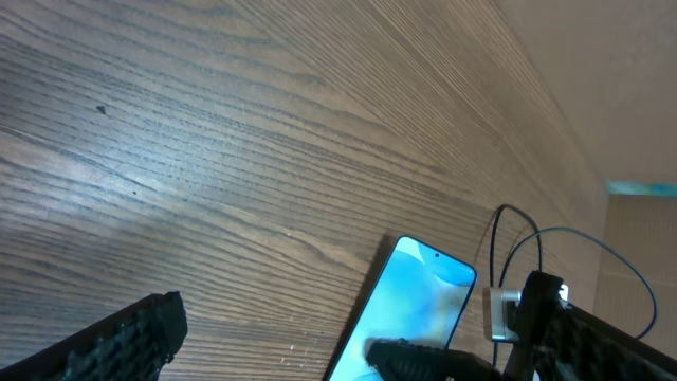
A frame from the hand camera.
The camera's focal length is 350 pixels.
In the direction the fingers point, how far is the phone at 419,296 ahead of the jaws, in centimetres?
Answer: roughly 17.5 cm
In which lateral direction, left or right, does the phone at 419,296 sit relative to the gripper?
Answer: right
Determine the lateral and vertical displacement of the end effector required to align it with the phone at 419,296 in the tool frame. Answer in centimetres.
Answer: right 7.6 cm / down 15.9 cm
